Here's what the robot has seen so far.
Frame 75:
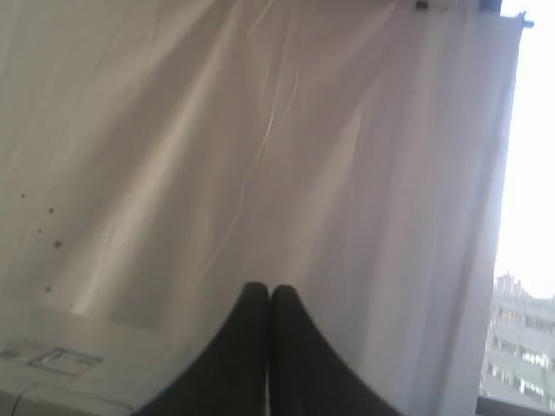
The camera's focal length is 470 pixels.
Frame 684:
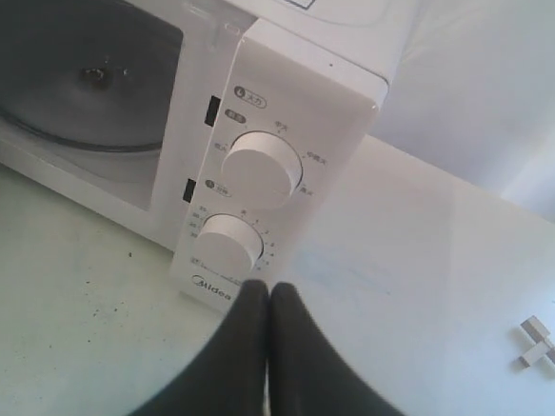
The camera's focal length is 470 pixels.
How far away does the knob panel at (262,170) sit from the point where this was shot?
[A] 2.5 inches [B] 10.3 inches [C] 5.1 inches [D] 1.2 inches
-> B
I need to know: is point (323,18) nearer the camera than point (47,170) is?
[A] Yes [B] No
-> A
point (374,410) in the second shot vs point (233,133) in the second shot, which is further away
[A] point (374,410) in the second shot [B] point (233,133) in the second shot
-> B
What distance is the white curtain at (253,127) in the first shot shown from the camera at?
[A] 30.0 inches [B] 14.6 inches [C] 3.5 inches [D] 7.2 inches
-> A
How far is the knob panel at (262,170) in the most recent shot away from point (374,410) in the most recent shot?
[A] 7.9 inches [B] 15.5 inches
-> A
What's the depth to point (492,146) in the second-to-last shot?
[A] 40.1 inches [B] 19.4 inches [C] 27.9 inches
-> C
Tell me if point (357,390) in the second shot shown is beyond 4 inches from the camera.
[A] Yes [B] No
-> B
